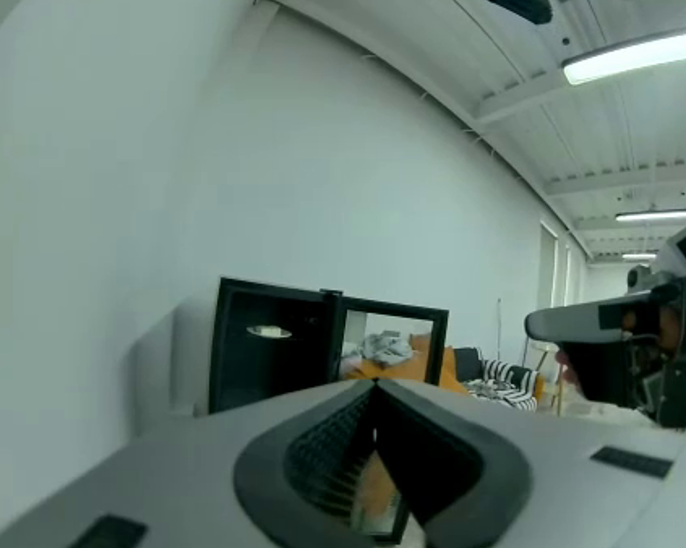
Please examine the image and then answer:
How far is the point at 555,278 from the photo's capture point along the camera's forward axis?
3206 mm

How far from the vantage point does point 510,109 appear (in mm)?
1476

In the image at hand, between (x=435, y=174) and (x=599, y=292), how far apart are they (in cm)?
566.4

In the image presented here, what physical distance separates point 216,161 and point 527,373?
101.13 inches

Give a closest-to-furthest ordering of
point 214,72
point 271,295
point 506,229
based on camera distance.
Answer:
point 271,295
point 214,72
point 506,229

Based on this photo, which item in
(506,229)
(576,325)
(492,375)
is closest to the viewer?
(576,325)

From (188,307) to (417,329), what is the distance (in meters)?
0.993

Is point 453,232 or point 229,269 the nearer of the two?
point 229,269

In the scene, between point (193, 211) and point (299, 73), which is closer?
point (193, 211)

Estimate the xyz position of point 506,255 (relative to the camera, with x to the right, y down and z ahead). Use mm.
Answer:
(1764, -191, 2287)

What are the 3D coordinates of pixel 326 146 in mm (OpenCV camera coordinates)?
(-108, -742, 1331)

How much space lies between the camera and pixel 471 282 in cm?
198.5

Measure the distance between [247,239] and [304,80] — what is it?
101.4cm

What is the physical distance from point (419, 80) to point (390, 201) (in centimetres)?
101.6

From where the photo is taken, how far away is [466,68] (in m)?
1.396

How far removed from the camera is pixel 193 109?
0.944m

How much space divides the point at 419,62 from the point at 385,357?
2.026 meters

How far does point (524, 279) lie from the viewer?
2.530 m

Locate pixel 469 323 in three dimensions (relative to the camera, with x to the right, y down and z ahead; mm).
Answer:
(1122, 458, 1994)

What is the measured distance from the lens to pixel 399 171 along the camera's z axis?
157.7 cm

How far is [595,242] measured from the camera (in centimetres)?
361.6

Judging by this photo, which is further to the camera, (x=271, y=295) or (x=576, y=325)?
(x=271, y=295)

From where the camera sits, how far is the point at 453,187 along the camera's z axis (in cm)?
184.3
